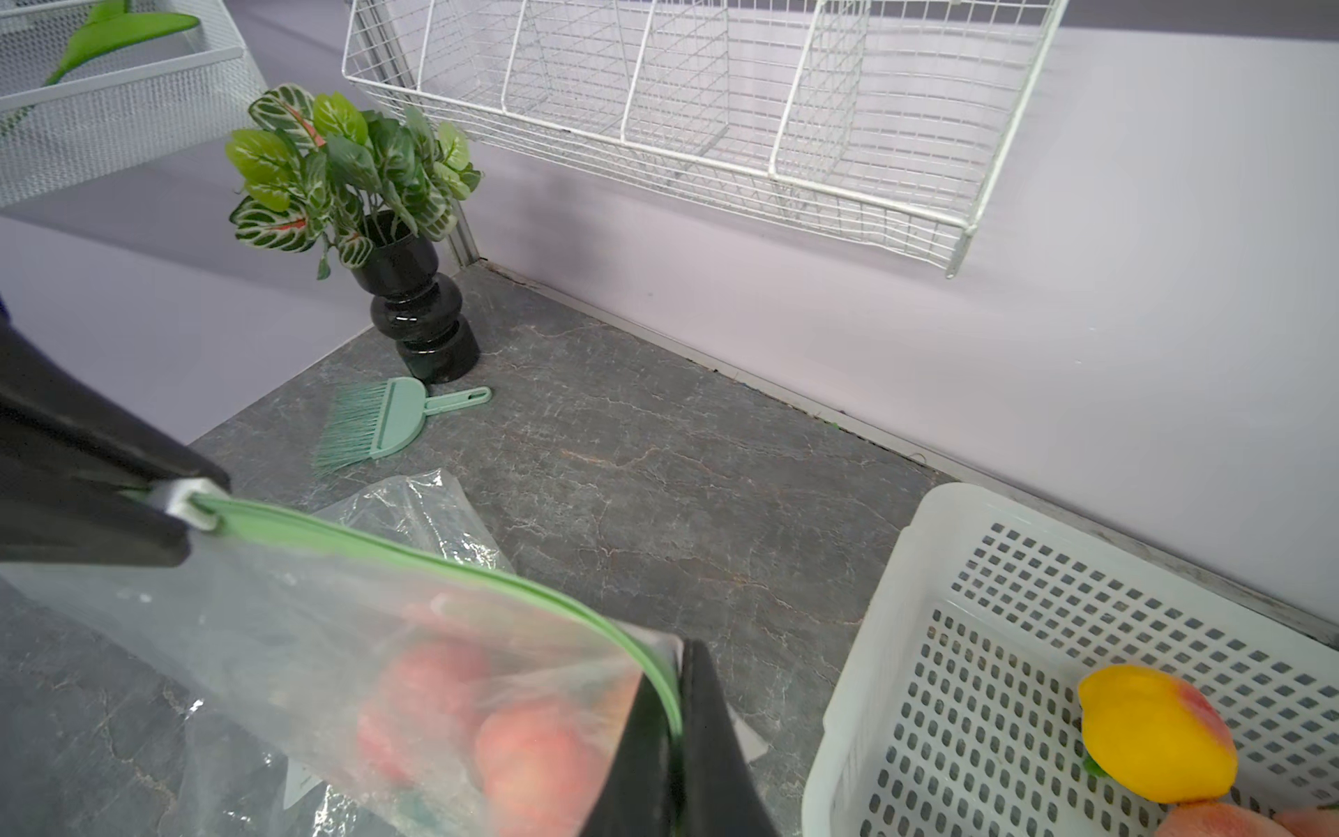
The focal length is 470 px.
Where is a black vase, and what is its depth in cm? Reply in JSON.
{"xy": [415, 298], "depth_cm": 54.2}
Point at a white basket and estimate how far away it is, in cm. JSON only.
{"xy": [1011, 602], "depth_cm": 36.5}
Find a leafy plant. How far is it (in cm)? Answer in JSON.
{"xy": [356, 178], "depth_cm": 43.5}
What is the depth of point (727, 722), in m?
0.072
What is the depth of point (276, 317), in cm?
63.1
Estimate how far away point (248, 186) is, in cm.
37.0
